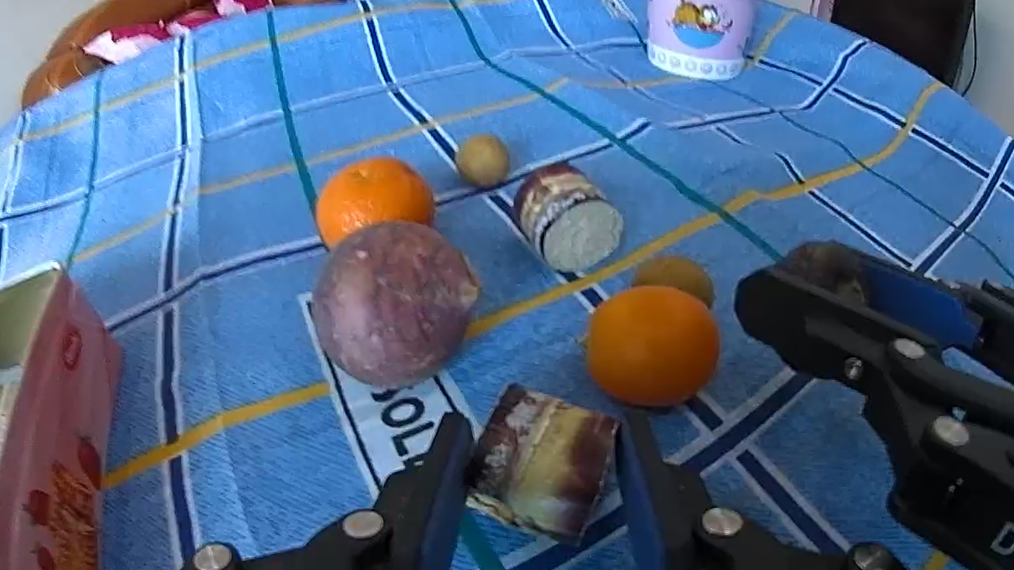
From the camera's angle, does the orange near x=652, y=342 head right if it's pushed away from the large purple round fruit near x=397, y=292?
Yes

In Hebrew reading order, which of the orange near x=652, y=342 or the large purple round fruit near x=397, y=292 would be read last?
The large purple round fruit

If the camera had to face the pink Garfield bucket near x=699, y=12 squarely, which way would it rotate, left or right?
Right

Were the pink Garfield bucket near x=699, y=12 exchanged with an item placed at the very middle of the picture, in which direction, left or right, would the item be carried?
Right

